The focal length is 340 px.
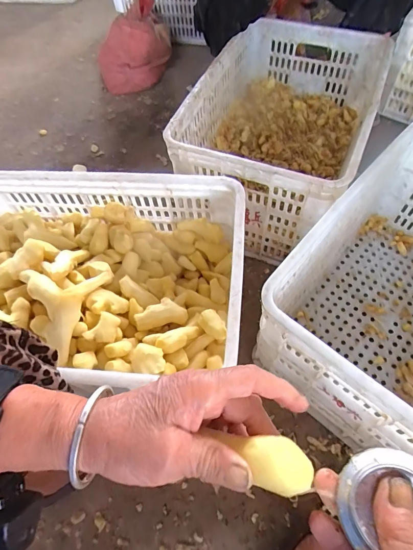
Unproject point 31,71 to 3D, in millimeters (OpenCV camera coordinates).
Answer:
(-641, -748, 1238)

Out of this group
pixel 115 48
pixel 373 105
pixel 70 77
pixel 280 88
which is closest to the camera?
pixel 373 105

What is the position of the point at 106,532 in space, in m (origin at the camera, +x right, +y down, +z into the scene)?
(-0.171, 0.439, 0.575)

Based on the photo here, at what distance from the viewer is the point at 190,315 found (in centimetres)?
58.3

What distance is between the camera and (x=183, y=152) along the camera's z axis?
632 mm

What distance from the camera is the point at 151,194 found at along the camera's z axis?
2.002 ft

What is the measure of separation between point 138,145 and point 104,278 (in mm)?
727

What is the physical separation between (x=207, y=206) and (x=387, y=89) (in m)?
0.804

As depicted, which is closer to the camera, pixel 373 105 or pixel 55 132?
pixel 373 105

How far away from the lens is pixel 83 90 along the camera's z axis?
1.242 m

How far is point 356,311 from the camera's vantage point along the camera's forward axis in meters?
0.735

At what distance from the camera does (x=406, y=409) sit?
0.381 m

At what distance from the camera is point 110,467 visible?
20.8cm

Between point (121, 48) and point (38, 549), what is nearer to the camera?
point (38, 549)

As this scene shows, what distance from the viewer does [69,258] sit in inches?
22.15

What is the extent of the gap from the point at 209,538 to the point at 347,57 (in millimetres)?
1077

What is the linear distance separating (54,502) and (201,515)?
0.860 ft

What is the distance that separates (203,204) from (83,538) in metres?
0.620

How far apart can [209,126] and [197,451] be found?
775 mm

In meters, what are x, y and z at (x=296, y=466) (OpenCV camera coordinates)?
(0.056, 0.118, 0.209)

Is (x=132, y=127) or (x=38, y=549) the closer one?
(x=38, y=549)

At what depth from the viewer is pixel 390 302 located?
0.743 metres

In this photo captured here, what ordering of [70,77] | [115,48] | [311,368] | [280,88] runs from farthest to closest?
1. [70,77]
2. [115,48]
3. [280,88]
4. [311,368]
